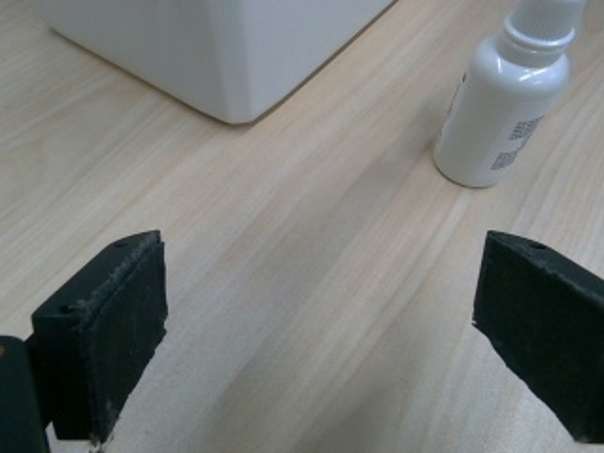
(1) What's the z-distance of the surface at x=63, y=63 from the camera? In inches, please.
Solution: Somewhere near 8.4 in.
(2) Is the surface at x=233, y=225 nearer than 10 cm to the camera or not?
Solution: no
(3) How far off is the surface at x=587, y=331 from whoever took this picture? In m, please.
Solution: It's roughly 0.069 m from the lens.
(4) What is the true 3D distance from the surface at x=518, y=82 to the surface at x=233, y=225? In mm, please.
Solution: Estimated: 110 mm.
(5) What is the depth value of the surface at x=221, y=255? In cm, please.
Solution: 15.4 cm.
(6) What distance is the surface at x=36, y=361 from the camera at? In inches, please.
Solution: 2.5 in, roughly.
